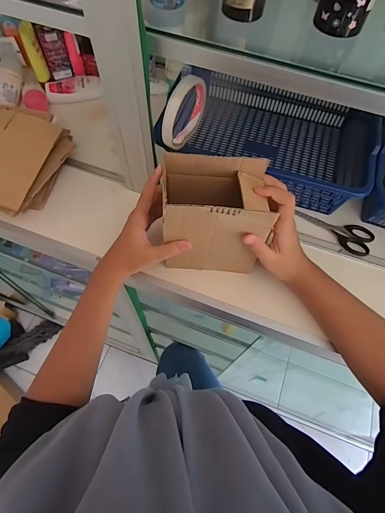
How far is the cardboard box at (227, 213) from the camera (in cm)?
41.5
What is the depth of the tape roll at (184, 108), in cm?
39.2
